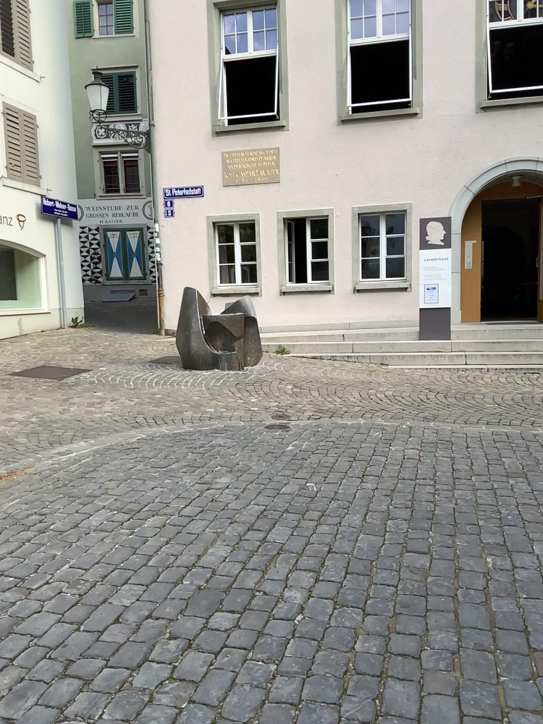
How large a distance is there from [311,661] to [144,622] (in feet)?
2.33

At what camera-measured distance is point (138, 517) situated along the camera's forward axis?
3.51m

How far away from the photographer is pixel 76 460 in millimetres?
4652

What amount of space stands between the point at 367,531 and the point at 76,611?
1.54 metres

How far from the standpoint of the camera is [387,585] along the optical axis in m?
2.68

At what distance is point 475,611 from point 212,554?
4.16 ft

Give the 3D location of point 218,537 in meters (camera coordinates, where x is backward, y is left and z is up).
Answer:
(-3.23, 0.29, -0.95)

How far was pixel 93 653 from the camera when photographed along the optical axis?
7.36 ft

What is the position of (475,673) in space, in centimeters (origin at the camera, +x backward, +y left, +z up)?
(-210, -71, -109)

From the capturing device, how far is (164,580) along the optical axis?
2.78m

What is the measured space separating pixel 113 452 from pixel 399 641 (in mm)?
3177

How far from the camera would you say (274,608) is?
2.51 m

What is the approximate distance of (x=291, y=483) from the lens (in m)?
4.13

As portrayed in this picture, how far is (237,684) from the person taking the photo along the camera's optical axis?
2.05 metres

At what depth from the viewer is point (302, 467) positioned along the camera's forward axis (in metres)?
4.53

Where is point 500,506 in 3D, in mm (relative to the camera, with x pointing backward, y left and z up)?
(-3596, -1363, -875)
